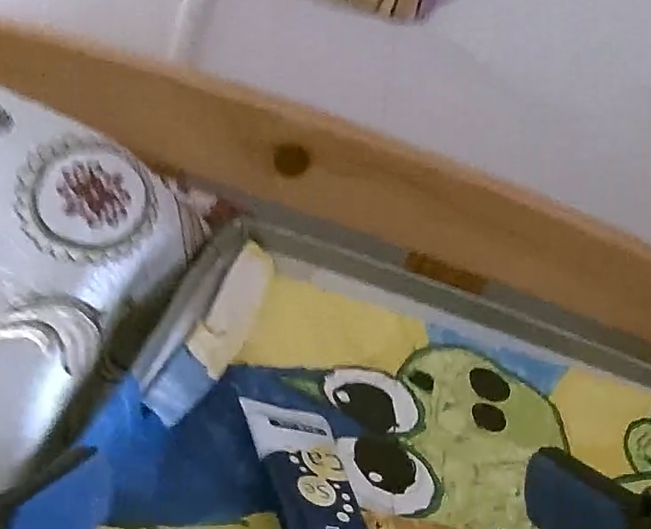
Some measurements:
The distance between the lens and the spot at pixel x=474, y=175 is 36 centimeters.
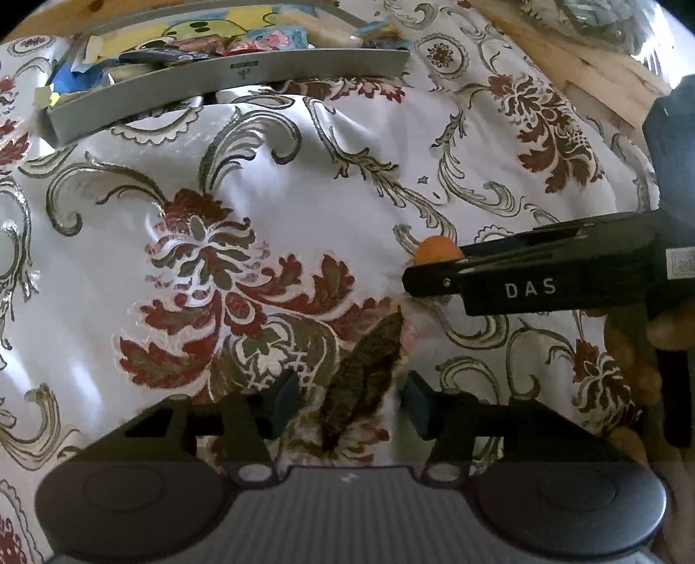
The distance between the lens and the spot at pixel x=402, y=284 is 20 centimeters.
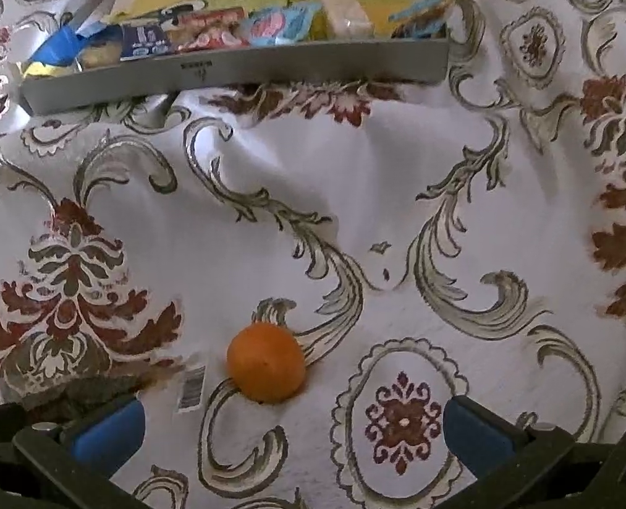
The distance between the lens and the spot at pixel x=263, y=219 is 28 centimeters.
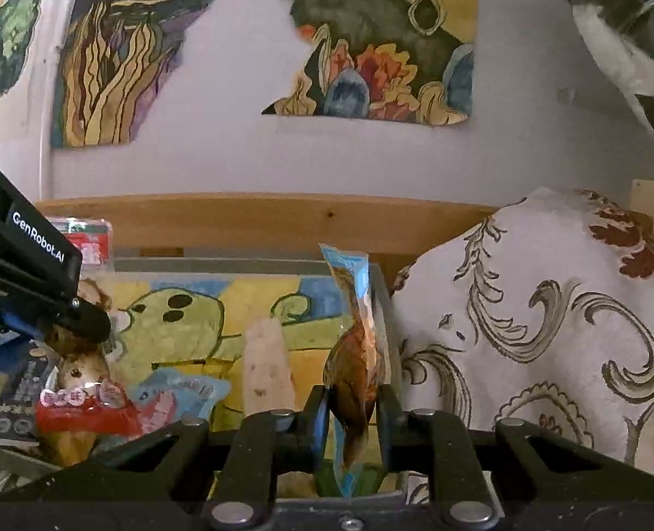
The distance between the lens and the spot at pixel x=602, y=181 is 45 centimeters.
